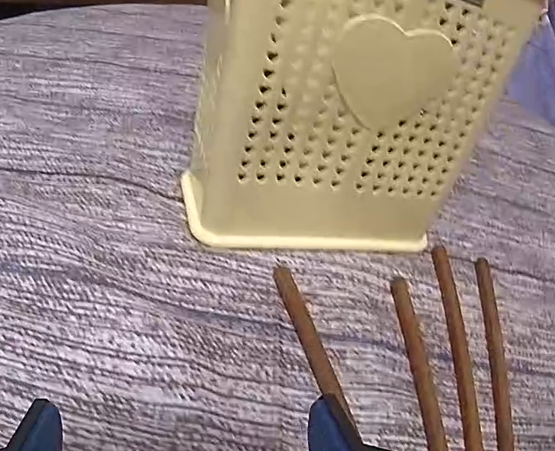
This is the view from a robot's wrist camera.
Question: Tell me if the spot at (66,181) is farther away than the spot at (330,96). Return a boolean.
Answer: True

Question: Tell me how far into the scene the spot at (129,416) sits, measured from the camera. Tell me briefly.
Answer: Around 15.5 cm.

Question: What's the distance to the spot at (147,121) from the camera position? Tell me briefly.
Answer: Estimated at 31.1 cm.

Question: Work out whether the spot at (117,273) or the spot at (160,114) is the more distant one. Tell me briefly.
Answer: The spot at (160,114) is further away.

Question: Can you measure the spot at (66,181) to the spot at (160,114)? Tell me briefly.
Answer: Roughly 9.8 cm in a straight line.

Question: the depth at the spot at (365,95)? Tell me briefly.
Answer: I'd estimate 19.9 cm.

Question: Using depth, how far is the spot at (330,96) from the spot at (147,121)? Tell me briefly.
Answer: Around 15.3 cm.

